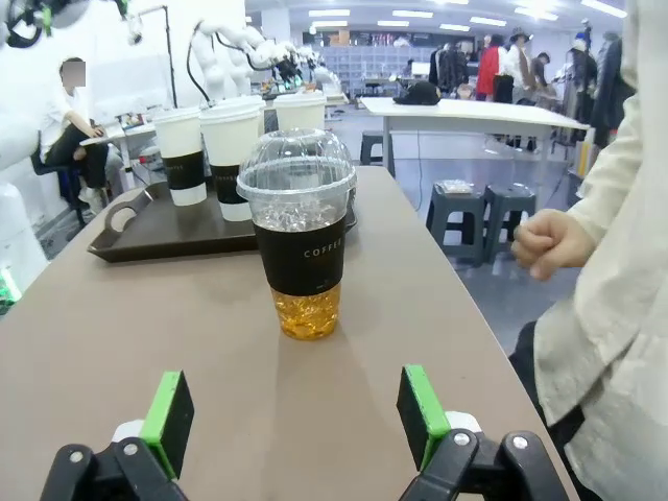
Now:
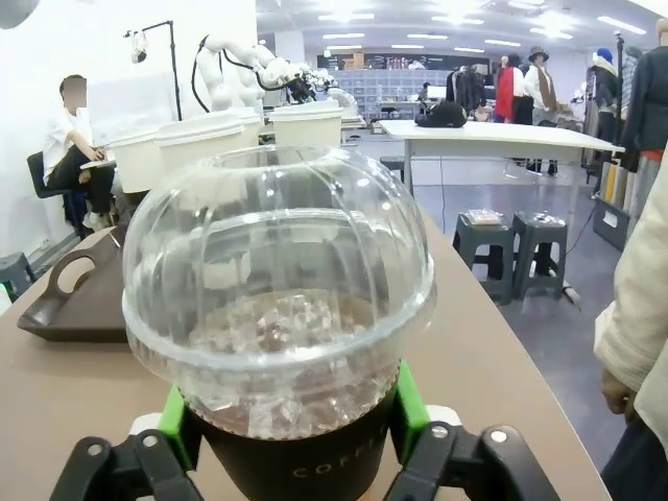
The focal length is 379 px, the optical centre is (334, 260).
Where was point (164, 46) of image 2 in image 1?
[159, 29]
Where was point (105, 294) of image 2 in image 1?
[151, 231]
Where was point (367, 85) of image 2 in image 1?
[352, 61]
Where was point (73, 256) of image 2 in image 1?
[118, 207]
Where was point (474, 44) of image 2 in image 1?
[459, 22]
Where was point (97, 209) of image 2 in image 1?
[92, 184]
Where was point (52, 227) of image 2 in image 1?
[47, 203]
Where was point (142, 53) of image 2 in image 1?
[138, 36]
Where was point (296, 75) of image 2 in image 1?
[285, 57]
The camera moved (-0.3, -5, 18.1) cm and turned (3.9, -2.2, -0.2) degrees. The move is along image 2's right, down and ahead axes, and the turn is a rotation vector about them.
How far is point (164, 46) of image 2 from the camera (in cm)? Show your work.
In image 1: (159, 29)
Lens distortion: too large to triangulate
Depth ≈ 199.3 cm
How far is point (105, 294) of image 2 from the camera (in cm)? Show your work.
In image 1: (151, 231)
Lens distortion: too large to triangulate
Depth ≈ 38.6 cm
